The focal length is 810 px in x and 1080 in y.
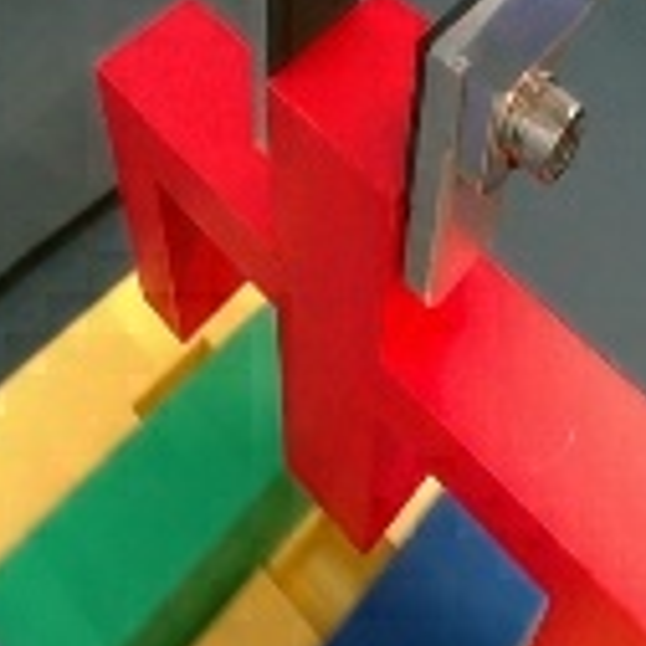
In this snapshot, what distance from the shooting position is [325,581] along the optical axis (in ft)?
0.865

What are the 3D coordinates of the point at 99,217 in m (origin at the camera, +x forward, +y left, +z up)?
(0.386, 0.107, 0.038)

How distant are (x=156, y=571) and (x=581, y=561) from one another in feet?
0.380

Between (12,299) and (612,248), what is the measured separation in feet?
0.934

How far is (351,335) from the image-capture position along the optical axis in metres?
0.162

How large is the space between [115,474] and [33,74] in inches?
7.65

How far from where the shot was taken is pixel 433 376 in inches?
6.08

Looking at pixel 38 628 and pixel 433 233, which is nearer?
pixel 433 233

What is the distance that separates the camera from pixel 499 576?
21.2cm

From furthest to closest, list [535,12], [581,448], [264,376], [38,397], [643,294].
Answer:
[643,294] → [38,397] → [264,376] → [581,448] → [535,12]

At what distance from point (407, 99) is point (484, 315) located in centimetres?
3.9

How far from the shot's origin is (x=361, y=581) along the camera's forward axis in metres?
0.261

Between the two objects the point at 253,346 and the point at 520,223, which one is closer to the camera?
the point at 253,346

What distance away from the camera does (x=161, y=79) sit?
7.56 inches

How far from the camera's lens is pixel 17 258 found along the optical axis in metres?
0.370

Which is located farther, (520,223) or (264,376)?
(520,223)

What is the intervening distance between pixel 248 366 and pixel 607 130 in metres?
0.279

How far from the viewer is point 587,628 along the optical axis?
14.5 centimetres

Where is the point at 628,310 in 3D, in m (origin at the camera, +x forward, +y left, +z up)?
(0.375, -0.142, 0.004)

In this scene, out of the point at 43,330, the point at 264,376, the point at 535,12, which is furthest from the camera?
the point at 43,330

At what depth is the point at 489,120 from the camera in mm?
108

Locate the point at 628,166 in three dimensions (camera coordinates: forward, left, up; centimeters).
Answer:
(42.6, -16.1, 6.2)

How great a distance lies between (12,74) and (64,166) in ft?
0.121
